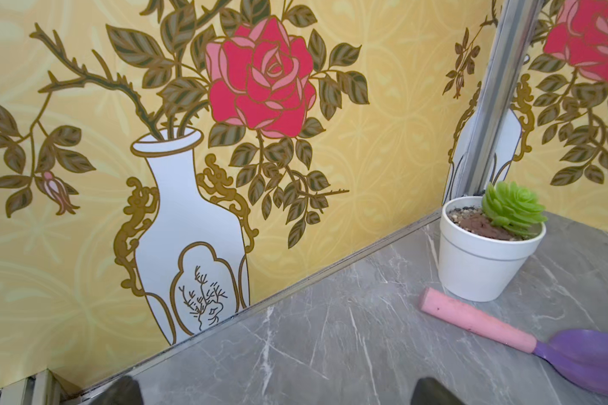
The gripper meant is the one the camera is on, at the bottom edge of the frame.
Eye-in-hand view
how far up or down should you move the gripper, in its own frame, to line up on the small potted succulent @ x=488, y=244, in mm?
Move 51 mm down.
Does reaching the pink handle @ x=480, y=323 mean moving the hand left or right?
Confirmed: right.
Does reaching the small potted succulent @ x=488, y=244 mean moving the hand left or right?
Confirmed: right.
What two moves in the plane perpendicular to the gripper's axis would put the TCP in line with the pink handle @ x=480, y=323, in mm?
Shift 208 mm right and 118 mm down.
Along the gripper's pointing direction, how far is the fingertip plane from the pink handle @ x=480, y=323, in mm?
152 mm along the approach axis.
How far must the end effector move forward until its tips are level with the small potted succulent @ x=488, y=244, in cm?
That'd be 18.4 cm.
